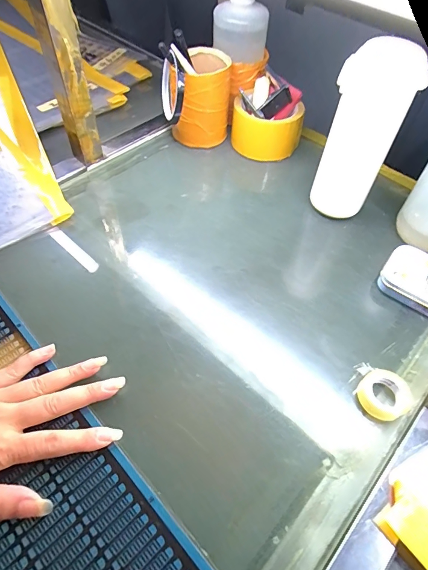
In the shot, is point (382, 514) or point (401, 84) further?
point (401, 84)

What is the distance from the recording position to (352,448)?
1.002 feet

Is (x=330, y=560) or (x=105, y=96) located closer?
(x=330, y=560)

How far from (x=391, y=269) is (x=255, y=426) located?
21.5cm

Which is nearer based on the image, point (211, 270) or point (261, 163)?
point (211, 270)

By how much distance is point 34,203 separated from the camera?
0.432 m

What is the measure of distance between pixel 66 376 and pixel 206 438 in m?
0.129

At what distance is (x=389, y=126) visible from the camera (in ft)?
1.229

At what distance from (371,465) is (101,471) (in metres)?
0.211

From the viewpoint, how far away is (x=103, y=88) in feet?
1.788

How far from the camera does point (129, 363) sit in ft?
1.098

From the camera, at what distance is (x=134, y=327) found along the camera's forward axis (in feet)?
1.167

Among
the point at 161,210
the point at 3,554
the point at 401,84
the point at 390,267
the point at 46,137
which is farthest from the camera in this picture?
the point at 46,137

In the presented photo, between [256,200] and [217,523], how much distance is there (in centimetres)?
35.1

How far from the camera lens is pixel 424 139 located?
374 mm

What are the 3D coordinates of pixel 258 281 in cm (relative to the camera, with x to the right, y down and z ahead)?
(4.7, -0.4, 39.4)

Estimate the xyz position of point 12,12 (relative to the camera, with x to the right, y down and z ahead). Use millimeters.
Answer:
(-393, -531, 723)

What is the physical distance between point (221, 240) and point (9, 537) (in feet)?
1.051

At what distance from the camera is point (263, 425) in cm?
30.7

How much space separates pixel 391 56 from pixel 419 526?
0.380 m

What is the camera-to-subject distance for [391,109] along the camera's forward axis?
36.2 centimetres

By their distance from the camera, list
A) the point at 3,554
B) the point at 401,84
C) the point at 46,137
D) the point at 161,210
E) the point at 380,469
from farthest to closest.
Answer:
the point at 46,137, the point at 161,210, the point at 401,84, the point at 380,469, the point at 3,554

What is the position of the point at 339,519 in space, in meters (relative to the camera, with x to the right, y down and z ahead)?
(0.093, 0.174, 0.274)
